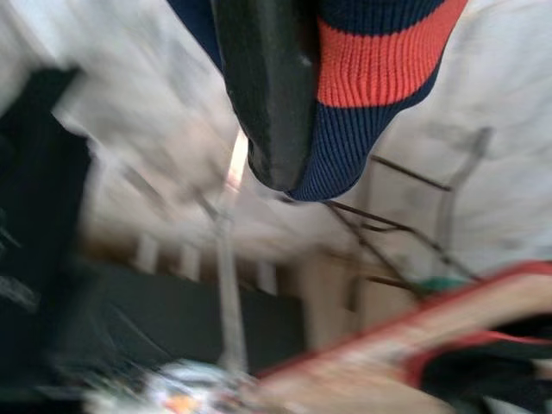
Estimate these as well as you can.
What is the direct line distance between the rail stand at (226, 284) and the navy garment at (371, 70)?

The real-world distance between the rail stand at (226, 284) and the navy garment at (371, 70) is approximately 84 cm.

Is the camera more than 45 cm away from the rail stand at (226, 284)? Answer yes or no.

Yes

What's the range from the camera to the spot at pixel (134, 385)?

Along the camera's viewing axis, the spot at pixel (134, 385) is 108 cm out.

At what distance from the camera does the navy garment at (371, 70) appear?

The scene depth at the navy garment at (371, 70) is 7 cm.

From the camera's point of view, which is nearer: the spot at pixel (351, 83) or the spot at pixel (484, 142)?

Checking the spot at pixel (351, 83) against the spot at pixel (484, 142), the one with less depth is the spot at pixel (351, 83).

